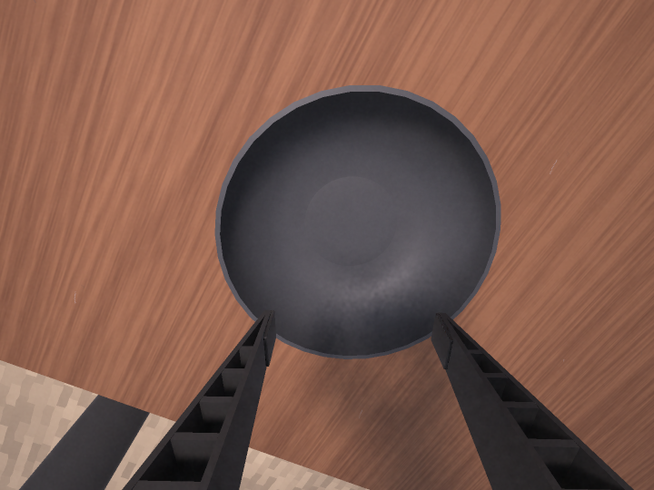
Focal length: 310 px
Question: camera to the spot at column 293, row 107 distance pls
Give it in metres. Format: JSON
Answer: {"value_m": 0.159}

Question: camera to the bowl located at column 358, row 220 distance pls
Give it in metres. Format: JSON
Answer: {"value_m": 0.228}

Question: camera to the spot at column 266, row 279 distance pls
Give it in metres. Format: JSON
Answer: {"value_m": 0.220}

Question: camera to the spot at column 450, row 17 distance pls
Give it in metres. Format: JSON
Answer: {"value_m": 0.191}

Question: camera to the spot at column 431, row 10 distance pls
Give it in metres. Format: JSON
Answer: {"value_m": 0.189}

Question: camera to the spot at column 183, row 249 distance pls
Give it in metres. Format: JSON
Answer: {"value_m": 0.234}

